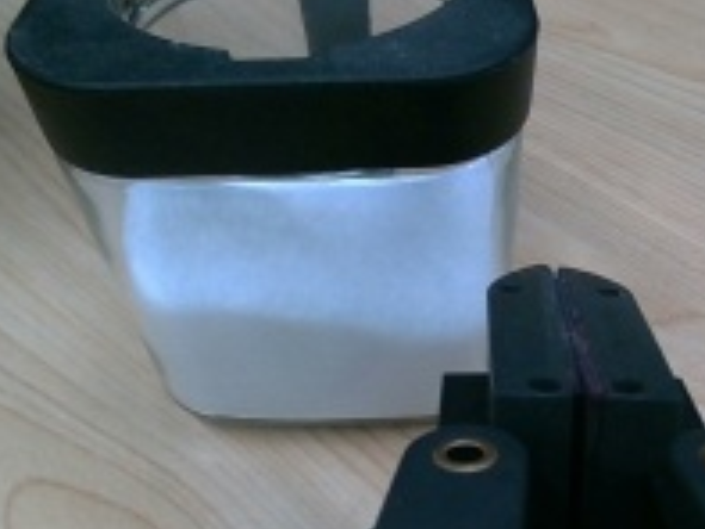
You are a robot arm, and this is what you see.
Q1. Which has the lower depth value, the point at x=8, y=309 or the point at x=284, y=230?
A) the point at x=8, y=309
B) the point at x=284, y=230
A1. B

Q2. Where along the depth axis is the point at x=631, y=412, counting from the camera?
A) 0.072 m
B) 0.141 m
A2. A

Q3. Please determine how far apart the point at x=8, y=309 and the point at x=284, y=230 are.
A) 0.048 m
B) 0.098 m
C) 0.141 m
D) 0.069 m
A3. B

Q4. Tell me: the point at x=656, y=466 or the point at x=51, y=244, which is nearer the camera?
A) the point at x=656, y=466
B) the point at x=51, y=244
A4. A

